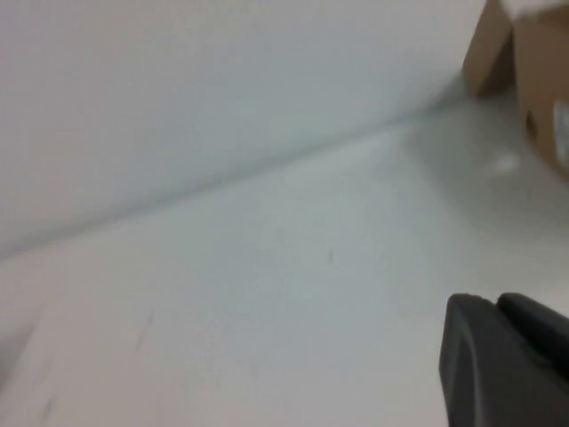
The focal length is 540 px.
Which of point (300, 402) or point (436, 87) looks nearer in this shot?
point (300, 402)

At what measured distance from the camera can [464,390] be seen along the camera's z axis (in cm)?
9.8

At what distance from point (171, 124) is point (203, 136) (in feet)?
0.146

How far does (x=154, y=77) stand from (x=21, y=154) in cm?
18.0

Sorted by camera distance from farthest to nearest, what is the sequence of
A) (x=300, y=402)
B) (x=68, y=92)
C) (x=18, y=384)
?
(x=68, y=92) → (x=18, y=384) → (x=300, y=402)

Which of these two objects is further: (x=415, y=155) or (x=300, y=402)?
(x=415, y=155)

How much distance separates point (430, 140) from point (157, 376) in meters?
0.419

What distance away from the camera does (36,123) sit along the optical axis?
2.039ft

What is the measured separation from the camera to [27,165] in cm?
64.9

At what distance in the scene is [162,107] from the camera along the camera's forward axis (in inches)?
25.79

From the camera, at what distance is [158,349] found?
47.1 centimetres

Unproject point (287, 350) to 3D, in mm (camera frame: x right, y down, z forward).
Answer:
(5, 97, 416)

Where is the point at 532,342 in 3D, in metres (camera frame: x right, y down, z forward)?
(0.042, 0.019, 0.091)

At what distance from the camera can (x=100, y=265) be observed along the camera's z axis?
2.131ft

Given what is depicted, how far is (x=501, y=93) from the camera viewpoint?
714mm

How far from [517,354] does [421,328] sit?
12.58 inches

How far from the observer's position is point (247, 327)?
0.456 metres
